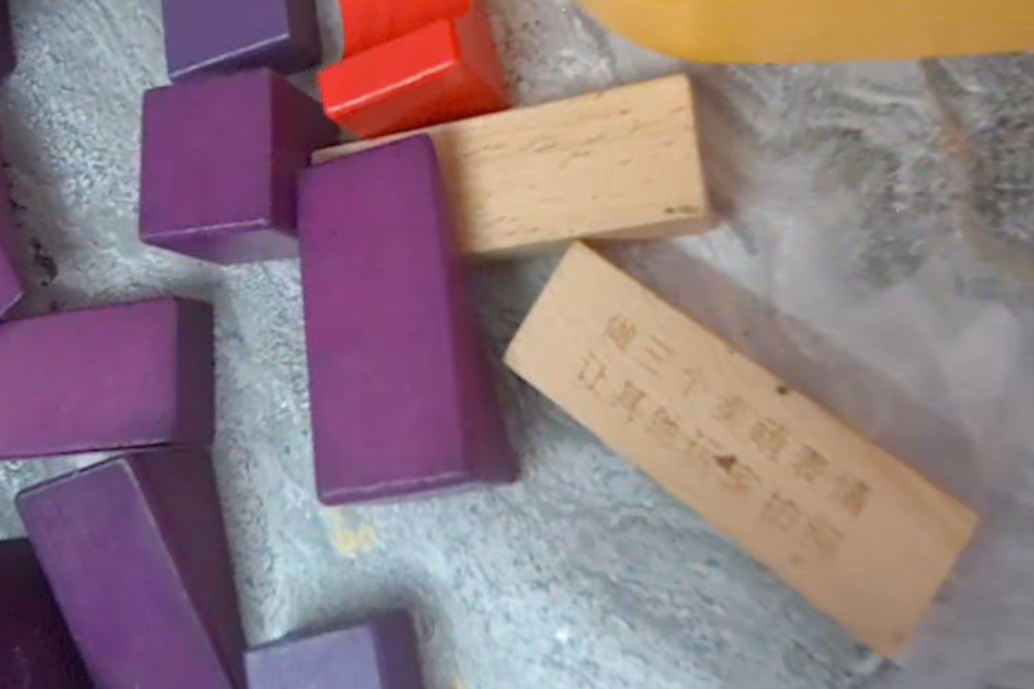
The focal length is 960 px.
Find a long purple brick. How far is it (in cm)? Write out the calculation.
Position in the image: (127, 521)
Endpoints: (74, 638), (236, 598)
Apparent span = sqrt((236 - 74)^2 + (638 - 598)^2) = 167 px
Physical span ≈ 3.3 cm
Depth = focal length * physical span / apparent span = 960 * 3.3 / 167 = 19.0 cm
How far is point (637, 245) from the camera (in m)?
0.182
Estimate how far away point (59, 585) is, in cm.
19.2
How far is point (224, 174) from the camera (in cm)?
18.3
